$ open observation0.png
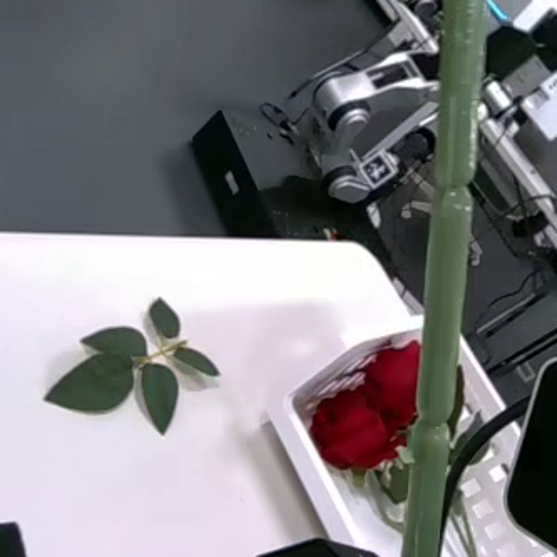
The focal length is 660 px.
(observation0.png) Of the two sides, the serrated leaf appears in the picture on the left.
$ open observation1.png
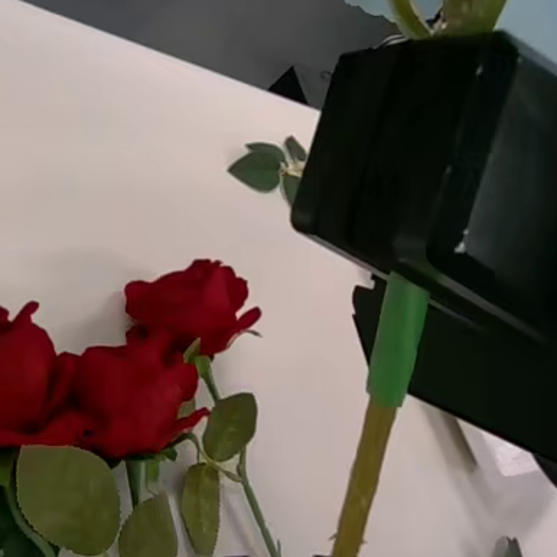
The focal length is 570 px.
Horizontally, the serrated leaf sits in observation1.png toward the left.
